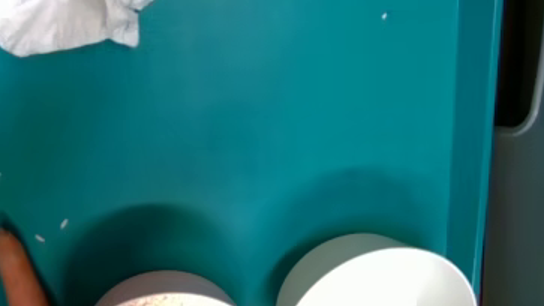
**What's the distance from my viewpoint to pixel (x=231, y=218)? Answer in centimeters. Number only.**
28.7

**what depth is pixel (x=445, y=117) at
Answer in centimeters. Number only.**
30.8

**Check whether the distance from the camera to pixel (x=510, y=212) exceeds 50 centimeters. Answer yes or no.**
no

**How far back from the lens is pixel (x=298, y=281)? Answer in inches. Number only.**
11.5

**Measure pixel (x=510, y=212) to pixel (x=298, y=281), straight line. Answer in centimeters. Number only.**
13.7

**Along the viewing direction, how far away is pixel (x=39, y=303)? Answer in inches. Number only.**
10.0

